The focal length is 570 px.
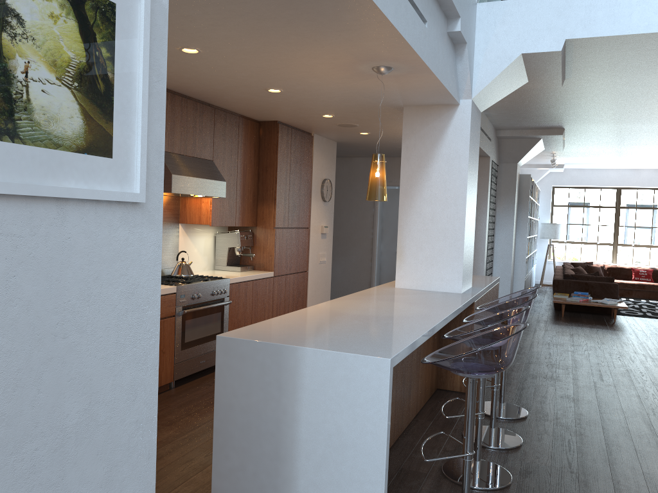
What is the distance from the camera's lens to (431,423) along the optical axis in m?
4.15

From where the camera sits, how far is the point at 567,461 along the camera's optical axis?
11.8ft

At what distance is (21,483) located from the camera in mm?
1048

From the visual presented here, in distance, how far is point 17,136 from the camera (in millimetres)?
988

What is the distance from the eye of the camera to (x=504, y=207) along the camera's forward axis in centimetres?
980

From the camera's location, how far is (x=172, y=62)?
395 centimetres

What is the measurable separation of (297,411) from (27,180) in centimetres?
193

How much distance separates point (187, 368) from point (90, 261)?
3.89m

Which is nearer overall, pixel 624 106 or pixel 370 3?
pixel 370 3

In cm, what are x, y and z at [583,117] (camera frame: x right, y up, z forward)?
(349, 176, 780)

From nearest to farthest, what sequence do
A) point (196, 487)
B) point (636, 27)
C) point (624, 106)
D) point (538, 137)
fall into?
point (196, 487), point (636, 27), point (624, 106), point (538, 137)

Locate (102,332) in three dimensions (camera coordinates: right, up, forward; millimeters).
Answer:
(-482, -184, 1212)

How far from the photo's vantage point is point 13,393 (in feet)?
3.35

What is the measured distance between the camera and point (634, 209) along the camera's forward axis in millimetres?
14215

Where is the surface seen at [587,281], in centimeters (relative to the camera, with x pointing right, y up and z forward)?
(455, -62, 1002)

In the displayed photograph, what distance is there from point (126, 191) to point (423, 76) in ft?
10.5

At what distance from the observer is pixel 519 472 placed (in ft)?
11.1

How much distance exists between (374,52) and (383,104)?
158cm

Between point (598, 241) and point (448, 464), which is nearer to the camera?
point (448, 464)

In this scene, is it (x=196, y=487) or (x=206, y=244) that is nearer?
(x=196, y=487)

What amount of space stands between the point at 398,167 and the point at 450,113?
13.8ft

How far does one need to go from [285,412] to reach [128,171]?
5.77 feet

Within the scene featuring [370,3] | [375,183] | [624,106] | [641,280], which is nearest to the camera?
[370,3]
